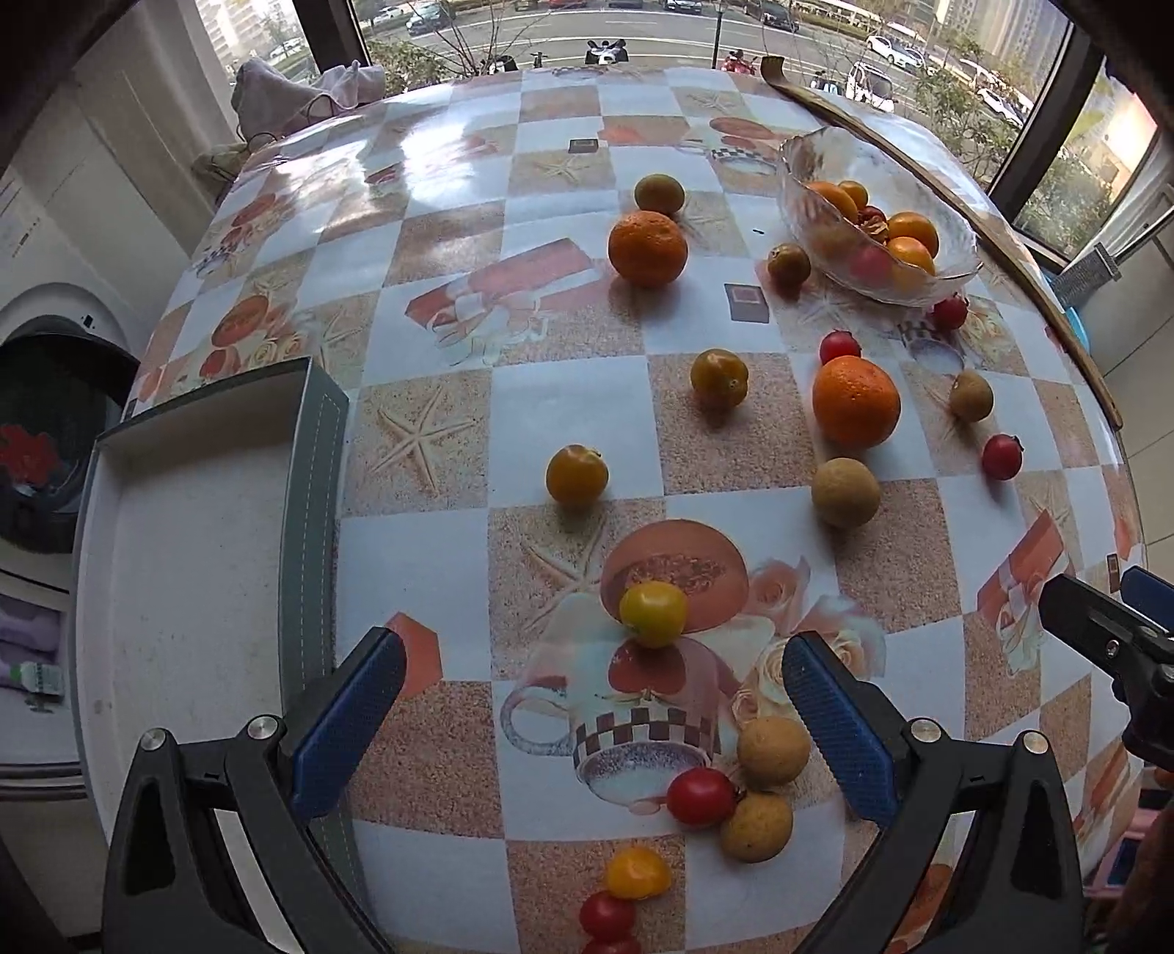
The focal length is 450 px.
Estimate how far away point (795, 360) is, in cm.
18.2
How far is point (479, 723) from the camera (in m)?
0.143
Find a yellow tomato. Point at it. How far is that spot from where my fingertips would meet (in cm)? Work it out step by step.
Where the fingertips would meet: pixel (590, 619), depth: about 13.1 cm
Yellow tomato: pixel (651, 613), depth: about 13.7 cm
Forward = object depth - fingertip depth = 13.7 - 13.1 = 0.6 cm
Right of the fingertips: about 1.9 cm
Down from the fingertips: about 0.0 cm
Total distance = sqrt(forward^2 + right^2 + down^2) = sqrt(0.6^2 + 1.9^2 + 0.0^2) = 2.0 cm
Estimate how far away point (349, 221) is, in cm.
22.9
